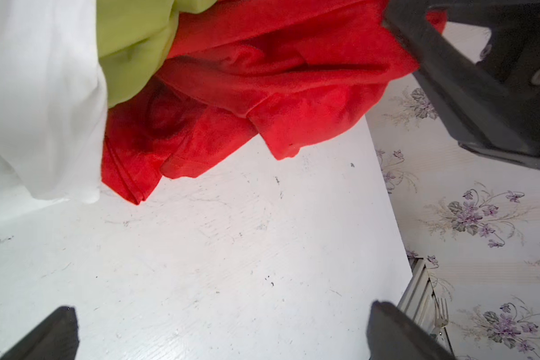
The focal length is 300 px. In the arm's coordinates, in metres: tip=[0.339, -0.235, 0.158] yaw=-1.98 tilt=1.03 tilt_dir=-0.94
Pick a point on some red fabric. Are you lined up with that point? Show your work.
Red fabric: pixel (266, 71)
Spot straight below the gripper: (75, 297)
Error right in the picture ~ 0.029 m
Error up in the picture ~ 0.101 m
Picture right, in the arm's axes = (cos(yaw), sin(yaw)) = (cos(-1.98), sin(-1.98)) = (-0.398, -0.917)
Picture up, in the arm's axes = (-sin(yaw), cos(yaw)) = (0.917, -0.398)
Move = error right * picture right + error up * picture up = 0.029 * (-0.398, -0.917) + 0.101 * (0.917, -0.398) = (0.081, -0.067) m
Target = tip + move = (0.339, -0.235) + (0.081, -0.067) = (0.420, -0.302) m
Distance to move = sqrt(0.081**2 + (-0.067)**2) = 0.105 m
Lined up (within 0.02 m)? 0.105 >= 0.02, so no
